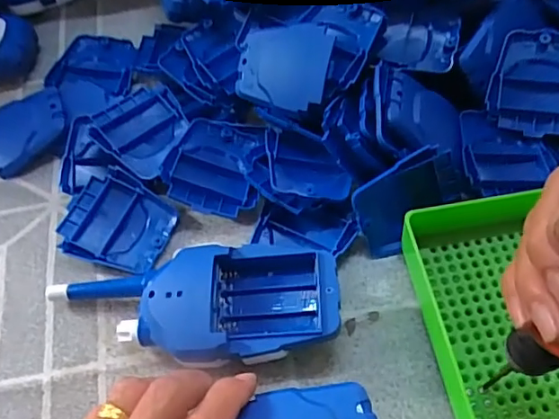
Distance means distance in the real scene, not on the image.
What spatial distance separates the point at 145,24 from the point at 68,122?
0.378 feet

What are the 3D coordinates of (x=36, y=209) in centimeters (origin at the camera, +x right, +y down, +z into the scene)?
(-15.7, 0.0, 35.2)

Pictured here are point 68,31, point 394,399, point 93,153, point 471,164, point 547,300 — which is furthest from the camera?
point 68,31

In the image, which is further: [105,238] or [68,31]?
[68,31]

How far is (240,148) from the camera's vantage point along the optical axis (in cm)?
35.9

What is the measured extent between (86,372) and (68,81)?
20.2cm

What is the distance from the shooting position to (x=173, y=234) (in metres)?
0.341

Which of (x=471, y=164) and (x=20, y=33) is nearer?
(x=471, y=164)

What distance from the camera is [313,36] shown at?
33.5cm

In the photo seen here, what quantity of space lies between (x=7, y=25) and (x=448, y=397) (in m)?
0.381

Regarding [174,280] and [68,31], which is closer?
[174,280]

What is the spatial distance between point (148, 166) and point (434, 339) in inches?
7.96

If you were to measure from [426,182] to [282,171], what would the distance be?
0.284 feet

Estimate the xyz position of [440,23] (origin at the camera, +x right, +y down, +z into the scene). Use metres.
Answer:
(0.106, -0.122, 0.358)

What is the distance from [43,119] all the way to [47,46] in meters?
0.092

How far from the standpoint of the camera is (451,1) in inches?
14.16

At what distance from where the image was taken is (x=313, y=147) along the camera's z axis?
348 mm

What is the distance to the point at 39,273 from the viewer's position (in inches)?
13.01

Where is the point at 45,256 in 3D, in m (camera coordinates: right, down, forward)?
(-0.145, 0.029, 0.337)

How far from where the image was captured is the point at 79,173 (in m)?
0.359

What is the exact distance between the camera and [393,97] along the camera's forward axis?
12.43 inches

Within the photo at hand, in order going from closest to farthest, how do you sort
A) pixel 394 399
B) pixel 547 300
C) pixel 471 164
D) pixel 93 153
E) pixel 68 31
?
pixel 547 300 → pixel 394 399 → pixel 471 164 → pixel 93 153 → pixel 68 31

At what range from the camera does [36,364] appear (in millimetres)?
305
